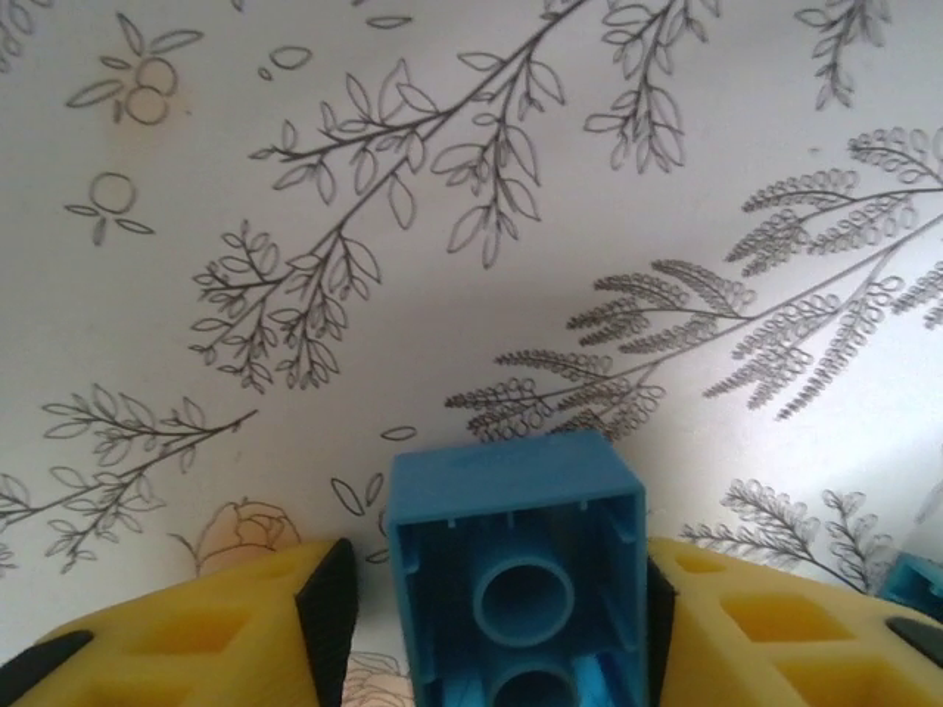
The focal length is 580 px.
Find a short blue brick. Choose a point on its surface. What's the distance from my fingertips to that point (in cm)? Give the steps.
Where the fingertips would meet: pixel (487, 564), depth ~ 9.4 cm
Short blue brick: pixel (519, 533), depth ~ 7.5 cm
Ahead = object depth - fingertip depth = 7.5 - 9.4 = -1.9 cm
Right of the fingertips ~ 0.4 cm
Down from the fingertips ~ -1.1 cm
Distance = sqrt(ahead**2 + right**2 + down**2) = sqrt((-1.9)**2 + 0.4**2 + (-1.1)**2) = 2.2 cm
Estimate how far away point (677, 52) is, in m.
0.08
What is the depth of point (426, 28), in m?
0.08
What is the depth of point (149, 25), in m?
0.07
